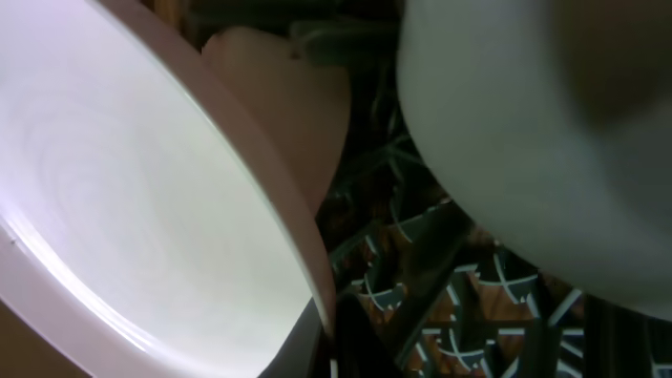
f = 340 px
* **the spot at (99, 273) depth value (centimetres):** 15.0
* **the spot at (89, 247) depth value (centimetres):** 14.5
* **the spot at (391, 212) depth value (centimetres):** 18.8
